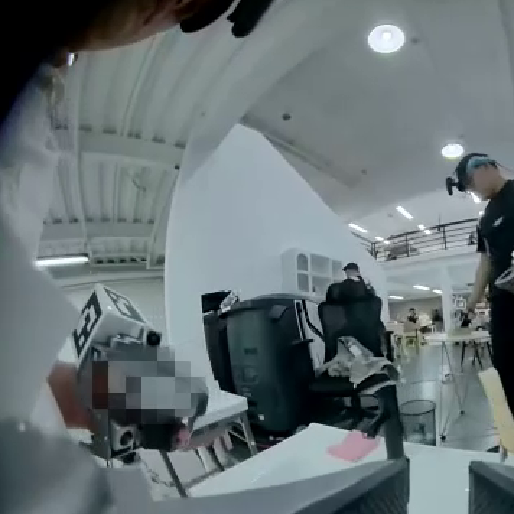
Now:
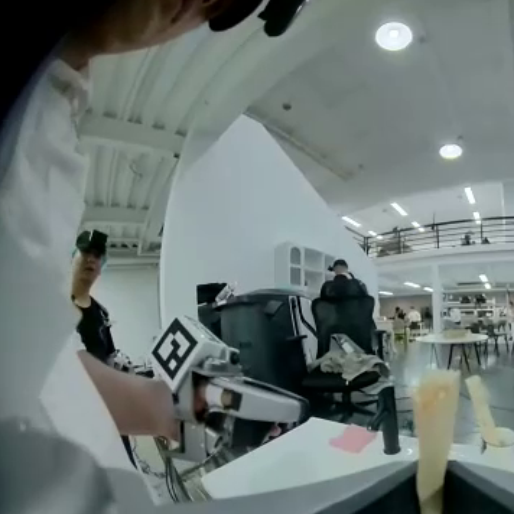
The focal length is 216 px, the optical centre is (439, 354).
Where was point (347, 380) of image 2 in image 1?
[354, 383]
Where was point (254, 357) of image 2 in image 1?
[260, 363]
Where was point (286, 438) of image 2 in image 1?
[284, 445]
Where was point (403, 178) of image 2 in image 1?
[407, 181]
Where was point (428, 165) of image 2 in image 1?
[430, 166]
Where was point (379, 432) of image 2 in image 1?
[380, 435]
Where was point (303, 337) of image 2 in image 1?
[310, 341]
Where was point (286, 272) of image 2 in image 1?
[293, 278]
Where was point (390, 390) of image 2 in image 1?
[391, 390]
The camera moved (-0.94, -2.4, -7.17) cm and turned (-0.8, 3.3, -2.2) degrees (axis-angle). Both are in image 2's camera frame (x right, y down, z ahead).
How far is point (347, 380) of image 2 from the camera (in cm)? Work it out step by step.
Match in image 1: (354, 383)
Lens distortion: small
Without the rotation = (354, 383) rotated by (0.8, -3.3, 2.2) degrees = (338, 377)
Shift in x = 338 - 347 = -9 px, too small to triangulate
Depth ≈ 131.3 cm
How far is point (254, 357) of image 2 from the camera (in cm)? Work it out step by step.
Match in image 1: (260, 363)
Lens distortion: too large to triangulate
Depth ≈ 117.7 cm
